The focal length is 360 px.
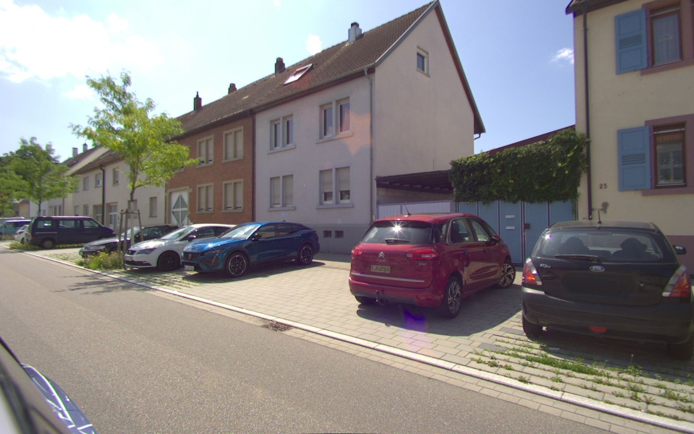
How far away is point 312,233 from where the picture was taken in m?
12.4

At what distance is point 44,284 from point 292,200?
1012cm

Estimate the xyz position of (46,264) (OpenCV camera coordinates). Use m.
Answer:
(-11.42, 1.85, 13.97)

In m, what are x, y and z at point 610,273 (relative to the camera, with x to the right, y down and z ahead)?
(2.76, 0.57, 3.70)

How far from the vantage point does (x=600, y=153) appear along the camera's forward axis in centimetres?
949

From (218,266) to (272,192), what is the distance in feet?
31.0

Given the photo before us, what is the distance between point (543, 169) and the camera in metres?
10.3

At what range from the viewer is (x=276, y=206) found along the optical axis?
18.4 meters

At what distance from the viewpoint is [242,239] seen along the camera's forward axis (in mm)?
10106

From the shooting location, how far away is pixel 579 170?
973 centimetres

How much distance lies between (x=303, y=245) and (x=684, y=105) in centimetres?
1056

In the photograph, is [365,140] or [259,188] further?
[259,188]

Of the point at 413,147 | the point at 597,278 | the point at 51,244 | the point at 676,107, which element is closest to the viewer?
the point at 597,278

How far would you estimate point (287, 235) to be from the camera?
37.6 feet

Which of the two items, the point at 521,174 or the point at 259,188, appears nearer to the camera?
the point at 521,174

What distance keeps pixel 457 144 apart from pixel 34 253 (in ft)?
77.5

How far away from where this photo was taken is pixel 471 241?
6.16 metres

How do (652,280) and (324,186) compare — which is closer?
(652,280)

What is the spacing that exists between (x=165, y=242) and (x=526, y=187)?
36.7 ft

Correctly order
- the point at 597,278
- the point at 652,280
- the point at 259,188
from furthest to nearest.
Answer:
the point at 259,188, the point at 597,278, the point at 652,280

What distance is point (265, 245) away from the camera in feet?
35.0

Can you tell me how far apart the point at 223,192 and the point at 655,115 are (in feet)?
63.3

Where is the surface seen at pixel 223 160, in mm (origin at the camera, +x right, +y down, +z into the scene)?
(-7021, -3182, 21428)
